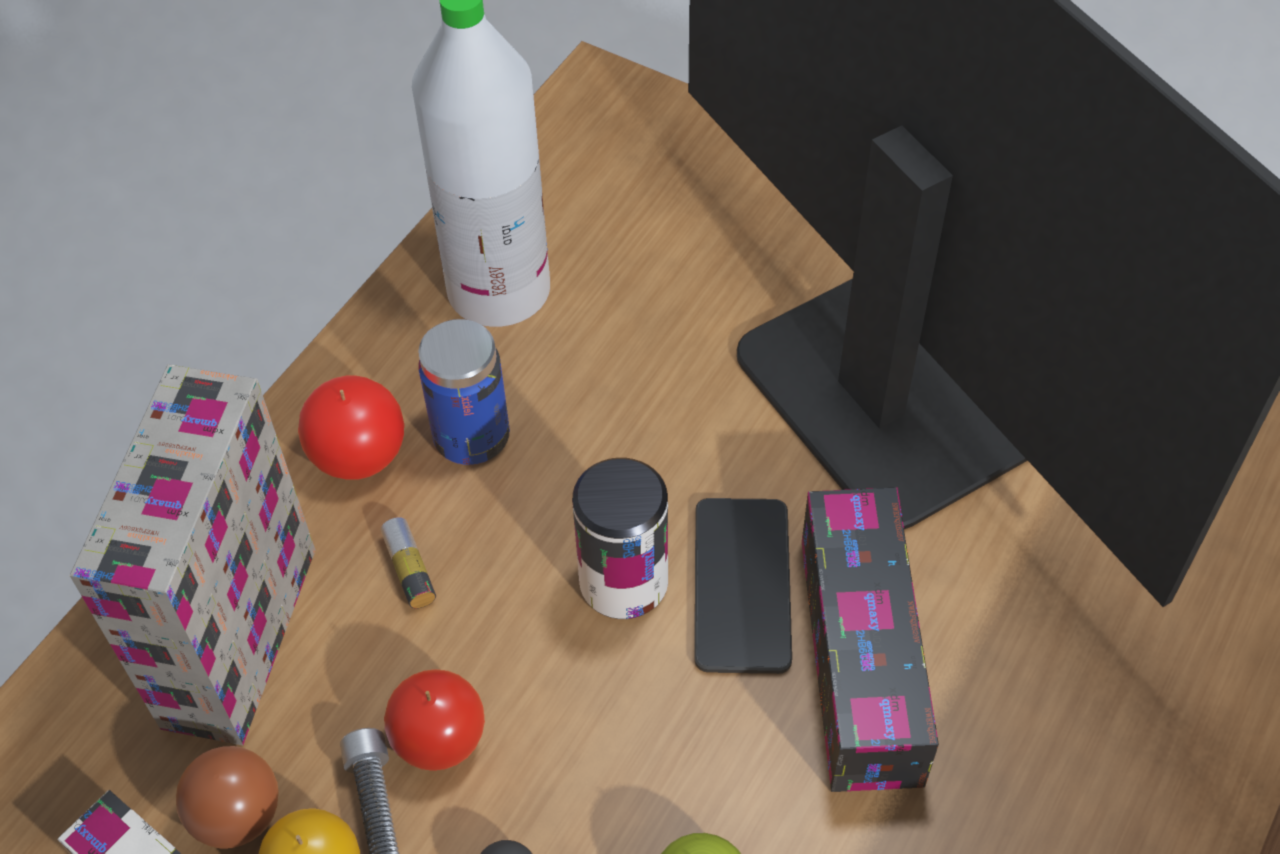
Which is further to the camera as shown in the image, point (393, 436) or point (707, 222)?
point (707, 222)

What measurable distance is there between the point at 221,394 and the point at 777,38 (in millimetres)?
478

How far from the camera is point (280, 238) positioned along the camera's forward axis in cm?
225.6

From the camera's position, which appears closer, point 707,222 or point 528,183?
point 528,183

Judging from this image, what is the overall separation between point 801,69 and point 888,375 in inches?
9.27

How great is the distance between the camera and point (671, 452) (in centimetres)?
129.7

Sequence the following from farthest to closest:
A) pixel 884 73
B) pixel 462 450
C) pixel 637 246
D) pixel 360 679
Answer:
pixel 637 246 > pixel 462 450 > pixel 360 679 > pixel 884 73

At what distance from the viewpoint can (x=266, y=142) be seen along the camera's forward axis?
236.2cm

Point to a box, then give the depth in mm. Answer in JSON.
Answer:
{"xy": [867, 642], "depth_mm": 1118}

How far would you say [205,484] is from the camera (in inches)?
40.31

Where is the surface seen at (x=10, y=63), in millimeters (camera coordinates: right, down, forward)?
(-941, -543, 2465)

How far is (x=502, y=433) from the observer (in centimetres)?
128.0

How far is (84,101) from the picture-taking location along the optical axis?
2.416m

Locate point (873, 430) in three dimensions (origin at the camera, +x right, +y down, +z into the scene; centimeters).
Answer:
(18.3, 0.3, 129.5)

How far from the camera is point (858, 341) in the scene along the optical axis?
49.51 inches

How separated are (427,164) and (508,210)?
0.070 meters

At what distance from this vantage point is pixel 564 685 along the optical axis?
1.182 m

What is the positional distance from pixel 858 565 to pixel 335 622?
0.385 m
